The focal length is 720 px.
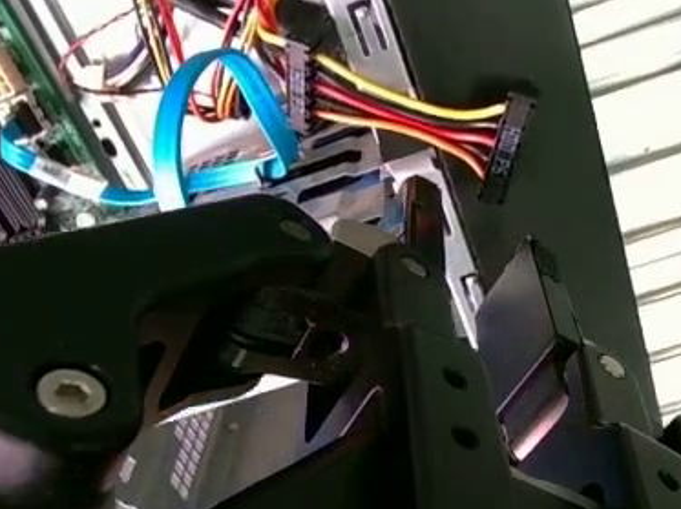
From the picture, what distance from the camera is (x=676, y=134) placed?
33.3cm

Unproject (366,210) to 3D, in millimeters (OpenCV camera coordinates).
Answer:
(8, -12, 207)

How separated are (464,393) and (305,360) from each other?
36 mm

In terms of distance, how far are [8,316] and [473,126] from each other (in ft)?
0.338

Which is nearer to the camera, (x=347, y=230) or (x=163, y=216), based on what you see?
(x=163, y=216)

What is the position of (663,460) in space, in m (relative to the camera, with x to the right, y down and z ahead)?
(0.043, 0.028, 0.091)

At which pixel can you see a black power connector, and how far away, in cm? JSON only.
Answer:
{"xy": [504, 148], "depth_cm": 14.6}

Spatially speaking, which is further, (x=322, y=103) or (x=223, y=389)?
(x=322, y=103)

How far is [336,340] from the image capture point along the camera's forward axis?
115 mm

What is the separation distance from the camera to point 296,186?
0.240m

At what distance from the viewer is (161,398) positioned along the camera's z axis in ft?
0.351

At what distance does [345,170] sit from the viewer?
23.3cm

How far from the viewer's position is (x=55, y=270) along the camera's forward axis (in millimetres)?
87

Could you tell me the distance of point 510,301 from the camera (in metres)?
0.142

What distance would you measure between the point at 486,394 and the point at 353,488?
0.021m

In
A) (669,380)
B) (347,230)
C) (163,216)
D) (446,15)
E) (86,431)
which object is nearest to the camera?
(86,431)

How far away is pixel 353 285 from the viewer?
12.0cm

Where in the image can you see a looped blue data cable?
(168, 141)

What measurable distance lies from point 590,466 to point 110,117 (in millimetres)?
289
